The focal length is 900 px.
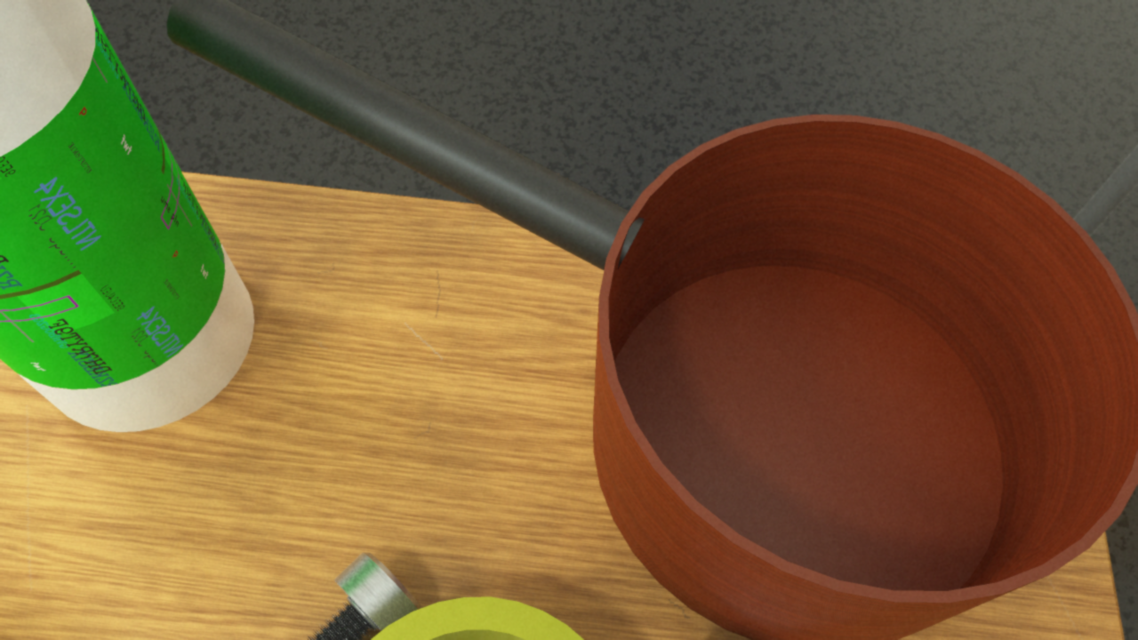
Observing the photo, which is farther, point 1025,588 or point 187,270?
point 1025,588

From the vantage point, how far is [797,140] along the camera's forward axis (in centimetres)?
32.6

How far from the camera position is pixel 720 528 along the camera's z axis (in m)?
0.246

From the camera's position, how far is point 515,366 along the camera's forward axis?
37.5cm

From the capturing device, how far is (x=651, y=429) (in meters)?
0.358

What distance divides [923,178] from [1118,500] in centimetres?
13.2

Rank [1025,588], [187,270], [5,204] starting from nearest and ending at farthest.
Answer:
[5,204] < [187,270] < [1025,588]

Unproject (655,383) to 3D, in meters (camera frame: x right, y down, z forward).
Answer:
(0.035, 0.026, 0.368)

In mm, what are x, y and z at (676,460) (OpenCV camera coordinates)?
(42, 55, 352)

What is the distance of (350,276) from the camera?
39.5 centimetres

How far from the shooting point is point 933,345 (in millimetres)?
380

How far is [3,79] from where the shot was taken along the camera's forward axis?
21.6cm

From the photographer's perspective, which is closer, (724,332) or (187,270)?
(187,270)

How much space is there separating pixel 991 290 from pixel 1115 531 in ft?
3.063

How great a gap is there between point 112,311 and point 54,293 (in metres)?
0.021

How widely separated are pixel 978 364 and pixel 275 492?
28.4 centimetres

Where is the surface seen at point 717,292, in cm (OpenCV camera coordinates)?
(6.4, -1.2, 39.0)

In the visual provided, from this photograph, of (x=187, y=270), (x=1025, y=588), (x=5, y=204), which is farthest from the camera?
(x=1025, y=588)

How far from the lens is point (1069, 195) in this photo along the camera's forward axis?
1.337m

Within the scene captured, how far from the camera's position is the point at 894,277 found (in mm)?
380

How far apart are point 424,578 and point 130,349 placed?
0.131 metres

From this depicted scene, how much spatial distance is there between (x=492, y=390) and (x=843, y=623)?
0.534 feet
